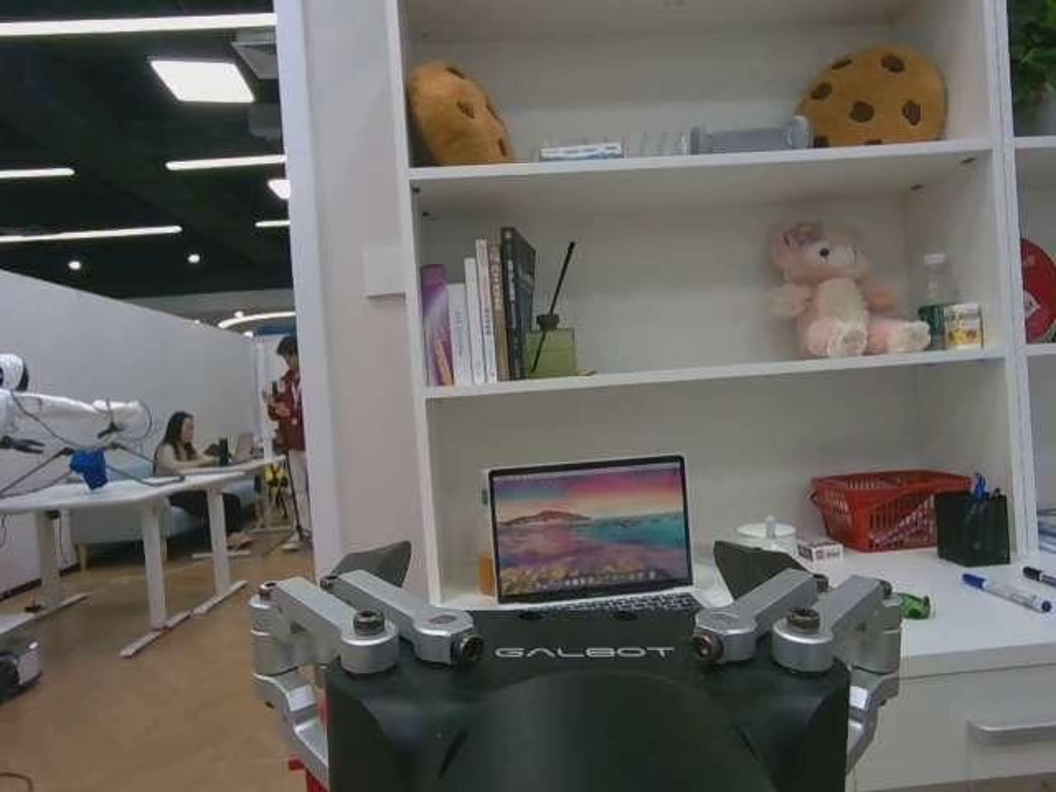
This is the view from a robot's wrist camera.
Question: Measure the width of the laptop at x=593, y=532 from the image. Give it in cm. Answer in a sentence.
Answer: The width across the laptop at x=593, y=532 works out to 20.0cm.

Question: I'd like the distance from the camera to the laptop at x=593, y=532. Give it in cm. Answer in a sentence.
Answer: The laptop at x=593, y=532 is at a depth of 97.5cm.

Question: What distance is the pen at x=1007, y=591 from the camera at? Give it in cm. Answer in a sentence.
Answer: Seen from the camera, the pen at x=1007, y=591 lies at a depth of 86.8cm.

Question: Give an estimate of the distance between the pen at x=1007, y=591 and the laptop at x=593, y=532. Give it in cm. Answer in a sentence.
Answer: The vector from the pen at x=1007, y=591 to the laptop at x=593, y=532 has a length of 56.3cm.

